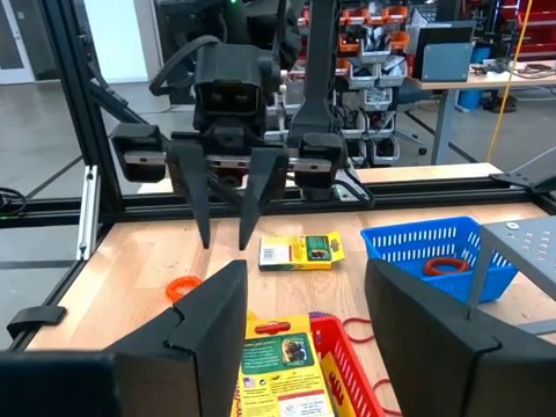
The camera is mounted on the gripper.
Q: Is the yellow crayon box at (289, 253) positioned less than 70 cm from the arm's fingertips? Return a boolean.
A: True
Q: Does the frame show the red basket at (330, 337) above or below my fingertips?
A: Below.
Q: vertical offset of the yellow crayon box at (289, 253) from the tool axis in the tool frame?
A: 18.6 cm down.
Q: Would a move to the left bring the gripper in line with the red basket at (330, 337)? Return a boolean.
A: False
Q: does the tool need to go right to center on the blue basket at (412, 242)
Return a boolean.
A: True
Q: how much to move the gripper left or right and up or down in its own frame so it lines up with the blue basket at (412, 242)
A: 17.7 cm right; 15.7 cm down.
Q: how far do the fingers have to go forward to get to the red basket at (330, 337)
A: Approximately 18.4 cm.
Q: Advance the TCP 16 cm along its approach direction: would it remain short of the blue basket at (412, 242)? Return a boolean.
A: True
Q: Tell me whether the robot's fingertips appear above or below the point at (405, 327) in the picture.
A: Above.
